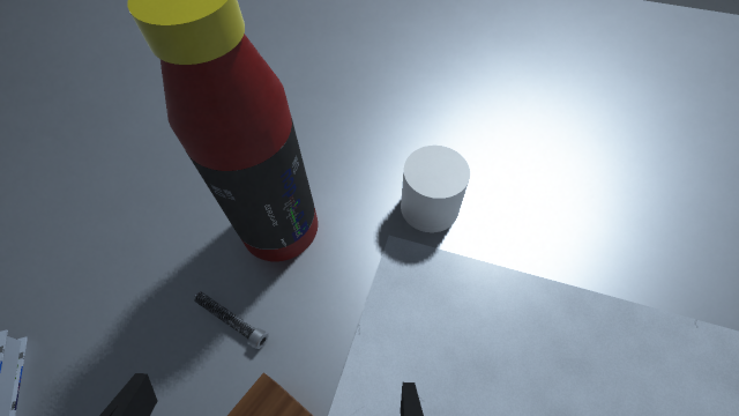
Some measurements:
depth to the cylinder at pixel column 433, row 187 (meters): 0.21
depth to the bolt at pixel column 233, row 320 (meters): 0.20
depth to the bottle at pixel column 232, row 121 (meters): 0.14
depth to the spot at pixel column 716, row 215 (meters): 0.23
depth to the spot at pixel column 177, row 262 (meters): 0.23
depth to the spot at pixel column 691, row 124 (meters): 0.27
